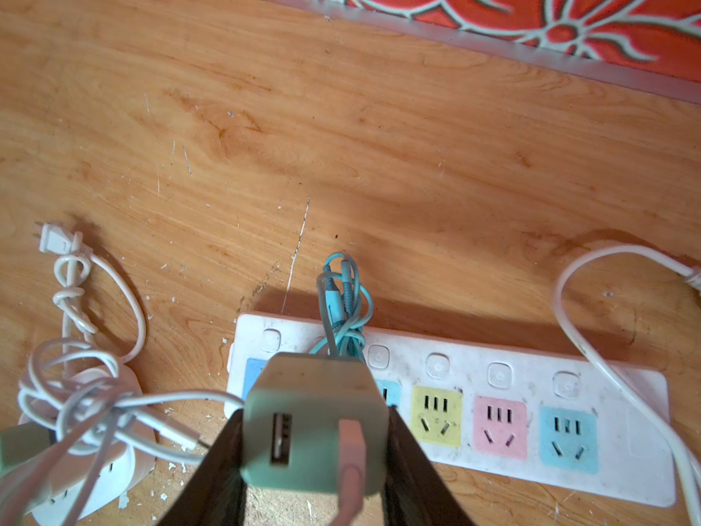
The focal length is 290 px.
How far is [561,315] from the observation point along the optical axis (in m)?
0.241

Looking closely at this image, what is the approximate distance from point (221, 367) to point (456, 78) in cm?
33.9

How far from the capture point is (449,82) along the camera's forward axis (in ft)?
0.971

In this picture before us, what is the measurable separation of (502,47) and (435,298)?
251 millimetres

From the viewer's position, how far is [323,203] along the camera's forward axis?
27.8 cm

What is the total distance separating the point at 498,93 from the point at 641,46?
125mm

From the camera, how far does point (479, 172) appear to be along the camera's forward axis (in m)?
0.281

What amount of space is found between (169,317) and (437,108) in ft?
1.040

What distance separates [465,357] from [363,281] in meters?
0.095

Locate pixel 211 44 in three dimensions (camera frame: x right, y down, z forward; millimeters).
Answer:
(-157, -232, 308)

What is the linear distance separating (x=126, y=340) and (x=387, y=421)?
11.25 inches

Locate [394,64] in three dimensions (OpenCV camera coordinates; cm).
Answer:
(4.2, -18.8, 30.0)

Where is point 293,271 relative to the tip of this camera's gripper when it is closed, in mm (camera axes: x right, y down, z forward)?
(-41, -41, 173)

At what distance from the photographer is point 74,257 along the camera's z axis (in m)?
0.246

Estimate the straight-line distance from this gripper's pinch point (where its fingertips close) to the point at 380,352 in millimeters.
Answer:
139

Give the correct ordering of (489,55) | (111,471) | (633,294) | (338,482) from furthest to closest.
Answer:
1. (489,55)
2. (633,294)
3. (111,471)
4. (338,482)

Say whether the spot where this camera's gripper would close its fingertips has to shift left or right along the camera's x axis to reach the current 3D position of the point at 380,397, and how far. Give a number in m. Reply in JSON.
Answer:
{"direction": "right", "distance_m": 0.021}

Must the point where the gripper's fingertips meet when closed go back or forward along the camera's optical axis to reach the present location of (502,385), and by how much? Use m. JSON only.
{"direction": "forward", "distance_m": 0.129}

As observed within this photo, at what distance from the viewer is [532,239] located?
271 mm

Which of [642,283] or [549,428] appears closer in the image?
[549,428]

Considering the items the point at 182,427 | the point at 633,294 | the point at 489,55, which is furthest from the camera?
the point at 489,55

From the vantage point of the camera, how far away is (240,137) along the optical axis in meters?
0.290

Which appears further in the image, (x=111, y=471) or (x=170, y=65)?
(x=170, y=65)

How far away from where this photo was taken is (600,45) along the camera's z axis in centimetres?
30.2

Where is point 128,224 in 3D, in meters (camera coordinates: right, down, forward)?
(-0.229, -0.037, 0.276)

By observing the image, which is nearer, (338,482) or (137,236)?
(338,482)

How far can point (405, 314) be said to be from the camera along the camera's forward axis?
26.2cm
